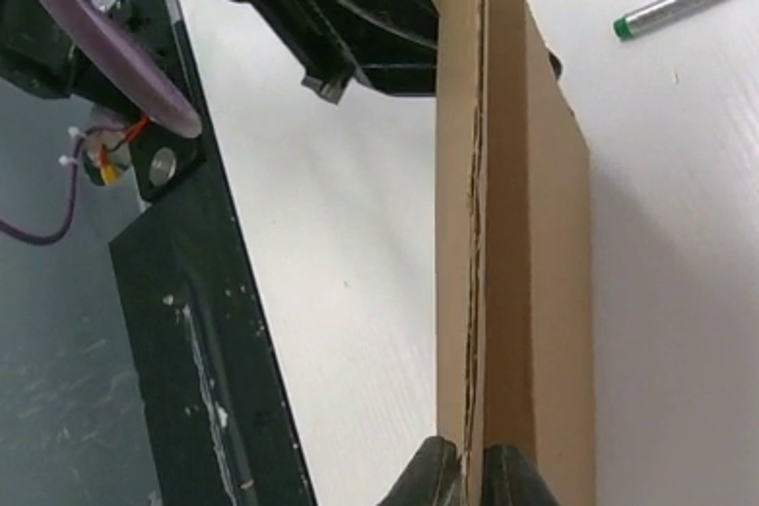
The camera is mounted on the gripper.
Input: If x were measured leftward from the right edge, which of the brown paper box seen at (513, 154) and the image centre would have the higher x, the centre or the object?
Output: the centre
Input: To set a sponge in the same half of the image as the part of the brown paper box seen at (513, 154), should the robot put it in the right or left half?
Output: right
